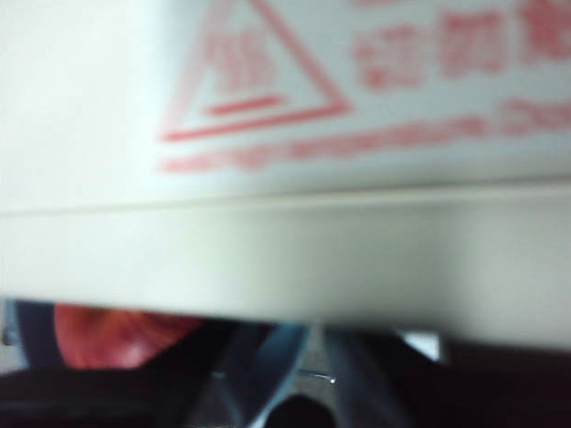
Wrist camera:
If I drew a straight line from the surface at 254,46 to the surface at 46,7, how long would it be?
0.076 meters
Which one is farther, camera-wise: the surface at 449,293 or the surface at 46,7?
The surface at 46,7
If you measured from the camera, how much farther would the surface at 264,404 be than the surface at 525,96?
0.085 meters
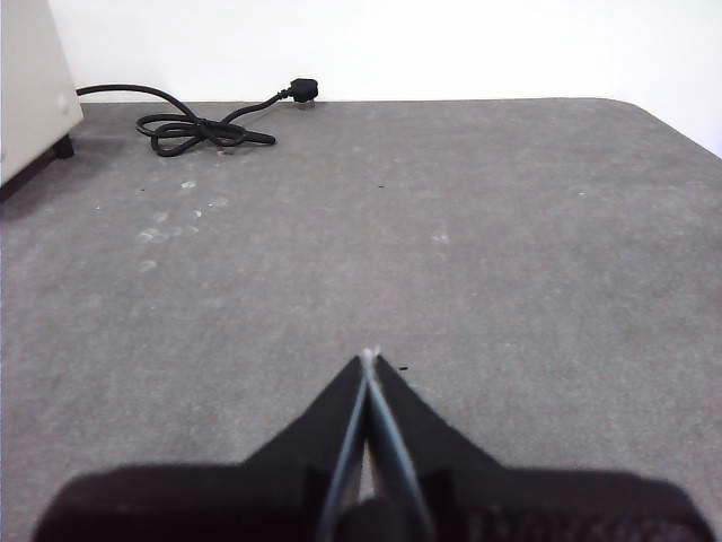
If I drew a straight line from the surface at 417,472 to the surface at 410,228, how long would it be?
0.355 meters
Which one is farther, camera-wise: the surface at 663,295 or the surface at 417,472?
The surface at 663,295
